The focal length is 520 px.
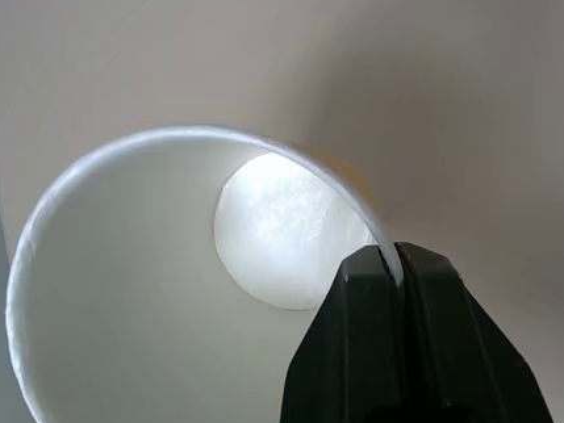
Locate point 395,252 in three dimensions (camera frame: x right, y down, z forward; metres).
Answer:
(0.018, 0.007, 0.082)

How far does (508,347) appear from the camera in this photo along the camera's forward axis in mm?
65

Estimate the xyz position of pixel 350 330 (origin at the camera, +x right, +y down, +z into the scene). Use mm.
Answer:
(9, 16, 68)

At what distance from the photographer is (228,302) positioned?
6.35 inches

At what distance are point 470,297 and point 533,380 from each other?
1.4cm

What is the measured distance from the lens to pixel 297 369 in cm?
6.7

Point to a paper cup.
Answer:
(147, 338)

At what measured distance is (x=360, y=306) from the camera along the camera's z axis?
0.071 meters

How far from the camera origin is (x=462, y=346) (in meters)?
0.064

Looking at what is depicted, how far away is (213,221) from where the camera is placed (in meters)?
0.163

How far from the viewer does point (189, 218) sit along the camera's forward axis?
0.154 meters

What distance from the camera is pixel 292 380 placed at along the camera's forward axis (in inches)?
2.59
